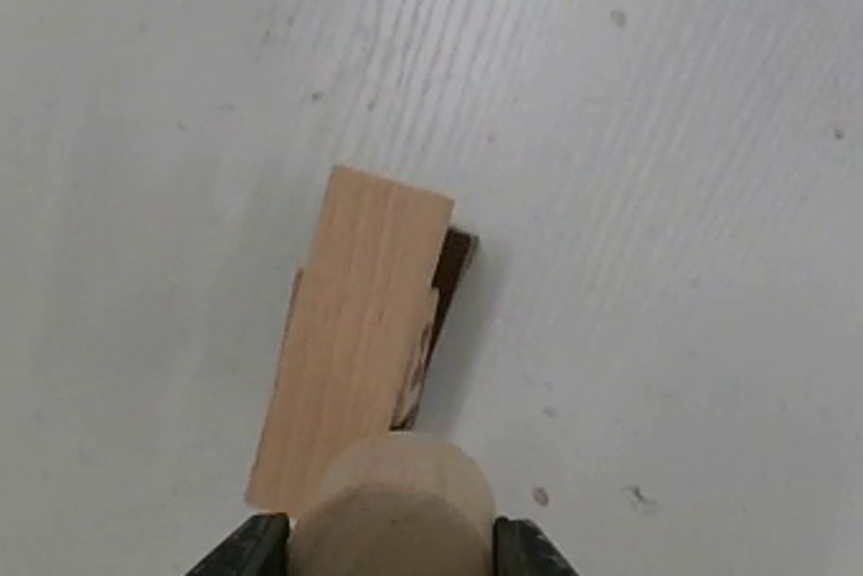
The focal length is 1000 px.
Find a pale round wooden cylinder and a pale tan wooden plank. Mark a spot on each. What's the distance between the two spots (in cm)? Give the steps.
Pale round wooden cylinder: pixel (389, 554), depth ≈ 13.4 cm
Pale tan wooden plank: pixel (361, 303), depth ≈ 20.4 cm
Gap across the image ≈ 4.4 cm
Depth gap = 20.4 − 13.4 = 7.0 cm
Total distance = √(gap across the image² + depth gap²) = √(4.4² + 7.0²) = 8.3 cm
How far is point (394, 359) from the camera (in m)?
0.20
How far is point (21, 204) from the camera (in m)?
0.28
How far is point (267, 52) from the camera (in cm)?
26.7
